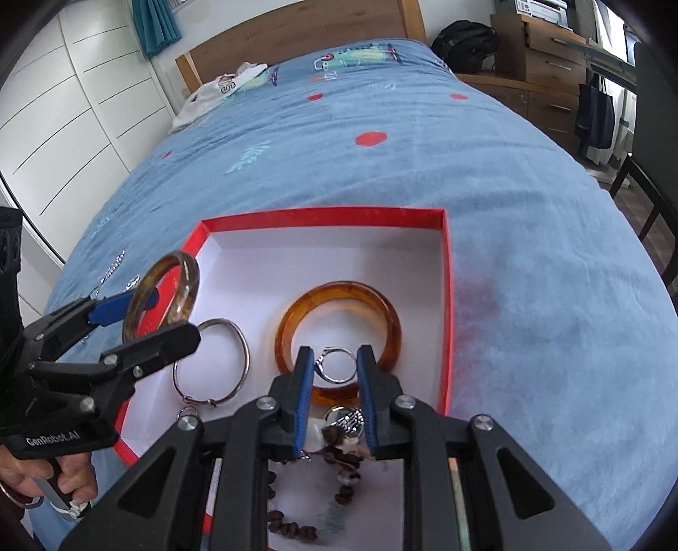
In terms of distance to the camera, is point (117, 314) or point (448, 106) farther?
point (448, 106)

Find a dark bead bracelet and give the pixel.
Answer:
(291,526)

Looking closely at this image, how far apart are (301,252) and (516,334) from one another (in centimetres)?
16.1

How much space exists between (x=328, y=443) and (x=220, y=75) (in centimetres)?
192.5

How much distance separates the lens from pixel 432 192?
202 millimetres

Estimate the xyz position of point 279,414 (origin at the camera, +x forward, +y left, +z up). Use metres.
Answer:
(0.075, 0.018, -0.041)

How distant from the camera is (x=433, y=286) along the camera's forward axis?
0.153m

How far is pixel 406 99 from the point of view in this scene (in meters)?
0.400

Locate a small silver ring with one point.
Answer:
(336, 351)

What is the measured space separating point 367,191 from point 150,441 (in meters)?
0.280

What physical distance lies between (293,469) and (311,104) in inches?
25.25

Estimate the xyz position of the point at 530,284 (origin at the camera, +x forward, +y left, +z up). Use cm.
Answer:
(12.8, -12.1, 0.1)

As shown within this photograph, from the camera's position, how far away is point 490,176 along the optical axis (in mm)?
198

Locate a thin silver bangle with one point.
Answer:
(244, 347)

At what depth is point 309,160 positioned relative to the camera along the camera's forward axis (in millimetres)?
303

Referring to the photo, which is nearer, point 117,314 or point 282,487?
point 282,487

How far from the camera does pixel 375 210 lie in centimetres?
16.0

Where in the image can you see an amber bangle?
(291, 321)

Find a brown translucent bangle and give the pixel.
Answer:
(190,280)

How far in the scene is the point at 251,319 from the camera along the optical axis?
0.586ft

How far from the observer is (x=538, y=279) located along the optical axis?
0.421ft

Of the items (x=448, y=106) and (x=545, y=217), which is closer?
(x=545, y=217)
